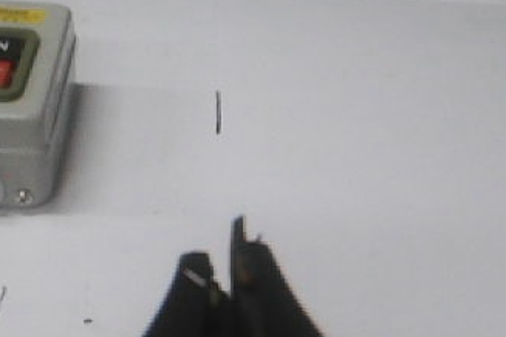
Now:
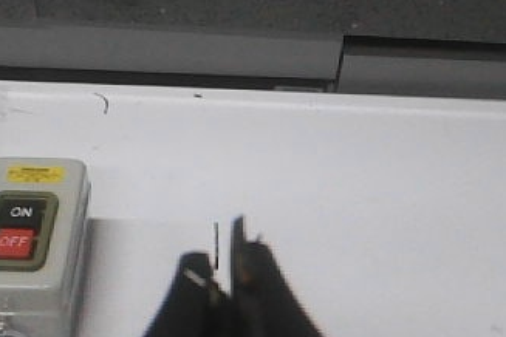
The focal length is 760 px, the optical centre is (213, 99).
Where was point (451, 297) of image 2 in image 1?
[480, 166]
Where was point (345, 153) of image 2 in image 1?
[360, 32]
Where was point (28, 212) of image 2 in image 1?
[4, 46]
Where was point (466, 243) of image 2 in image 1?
[495, 116]
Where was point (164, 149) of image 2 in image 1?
[160, 22]
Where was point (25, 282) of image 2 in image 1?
out of view
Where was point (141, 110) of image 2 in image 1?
out of view
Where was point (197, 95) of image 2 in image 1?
out of view
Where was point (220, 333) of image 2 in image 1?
on the gripper
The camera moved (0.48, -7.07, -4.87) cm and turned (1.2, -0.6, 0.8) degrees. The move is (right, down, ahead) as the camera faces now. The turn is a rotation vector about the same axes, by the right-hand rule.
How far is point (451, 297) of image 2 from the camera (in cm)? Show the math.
In image 1: (480, 166)
Lens distortion: small
With the camera's turn undone = (480, 166) rotated by (-1.2, 0.6, -0.8) degrees = (491, 179)
Disparity in y = 179 - 297 = -118 px
Pixels from centre = 179 - 99 = 80 px
Depth = (focal length × move down - pixels from centre × move ahead) / disparity = (760 × (-7.07) - 80 × (-4.87)) / (-118) = (-5373.2 - (-389.6)) / (-118) = -4983.6 / (-118) = 42.2 cm
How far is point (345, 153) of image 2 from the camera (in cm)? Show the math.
In image 1: (360, 32)
Lens distortion: small
With the camera's turn undone = (360, 32) rotated by (-1.2, 0.6, -0.8) degrees = (367, 46)
Disparity in y = 46 - 153 = -107 px
Pixels from centre = 46 - 99 = -53 px
Depth = (focal length × move down - pixels from centre × move ahead) / disparity = (760 × (-7.07) - (-53) × (-4.87)) / (-107) = (-5373.2 - 258.11) / (-107) = -5631.31 / (-107) = 52.6 cm
